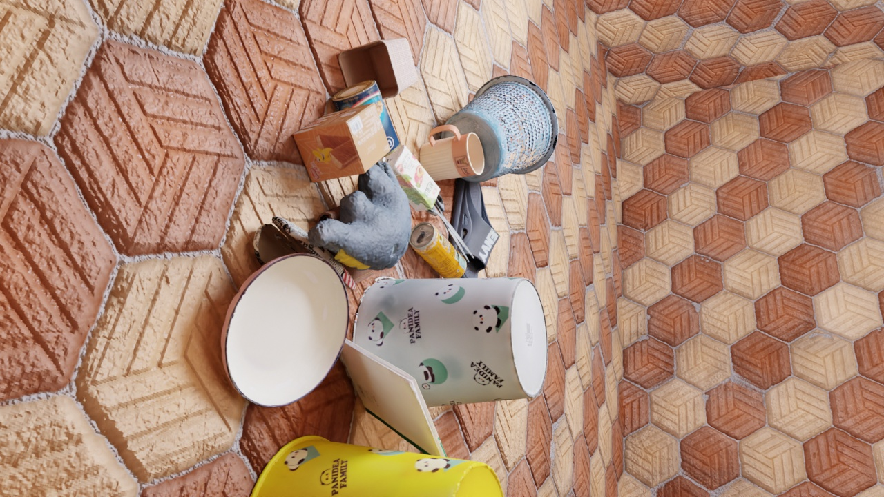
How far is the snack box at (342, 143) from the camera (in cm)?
92.5
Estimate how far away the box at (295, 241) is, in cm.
84.0
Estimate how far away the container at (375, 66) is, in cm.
106.0
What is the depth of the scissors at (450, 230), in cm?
123.6
